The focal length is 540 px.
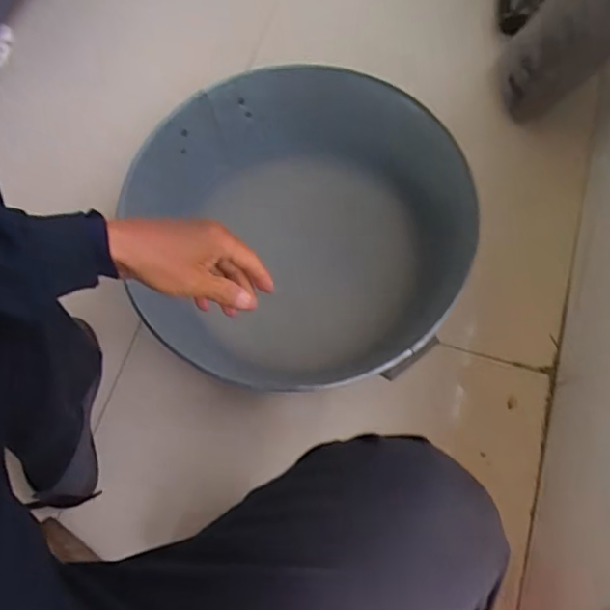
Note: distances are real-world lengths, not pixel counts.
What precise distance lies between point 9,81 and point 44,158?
14.7 cm

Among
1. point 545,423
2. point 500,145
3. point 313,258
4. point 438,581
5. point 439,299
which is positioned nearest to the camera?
point 438,581

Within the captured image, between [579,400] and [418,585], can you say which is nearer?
[418,585]

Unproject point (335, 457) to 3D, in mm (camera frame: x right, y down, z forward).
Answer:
(20, 102, 361)

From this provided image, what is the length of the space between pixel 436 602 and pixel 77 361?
511 millimetres

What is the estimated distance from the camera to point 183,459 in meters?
0.801

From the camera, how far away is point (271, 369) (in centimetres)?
76.9

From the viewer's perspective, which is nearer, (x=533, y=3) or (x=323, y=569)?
(x=323, y=569)

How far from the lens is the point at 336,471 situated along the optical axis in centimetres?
34.5

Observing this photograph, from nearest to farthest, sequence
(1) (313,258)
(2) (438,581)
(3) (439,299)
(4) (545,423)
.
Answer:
(2) (438,581) → (3) (439,299) → (4) (545,423) → (1) (313,258)

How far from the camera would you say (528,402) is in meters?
0.783

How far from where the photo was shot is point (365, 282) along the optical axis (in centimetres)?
80.0

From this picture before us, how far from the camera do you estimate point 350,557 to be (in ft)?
0.981

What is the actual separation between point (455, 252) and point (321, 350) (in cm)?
22.7

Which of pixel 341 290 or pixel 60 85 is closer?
pixel 341 290

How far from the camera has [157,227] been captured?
426 millimetres

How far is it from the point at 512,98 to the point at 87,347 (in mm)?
802

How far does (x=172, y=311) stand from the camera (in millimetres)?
744

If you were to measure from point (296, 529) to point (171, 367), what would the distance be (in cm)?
50.1

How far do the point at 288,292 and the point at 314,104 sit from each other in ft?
0.947

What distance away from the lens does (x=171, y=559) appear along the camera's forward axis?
38.6 centimetres

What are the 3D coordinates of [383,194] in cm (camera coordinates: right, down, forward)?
(12.3, -17.2, 83.9)

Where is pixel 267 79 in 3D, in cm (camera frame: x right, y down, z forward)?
(-5.4, -33.0, 78.8)
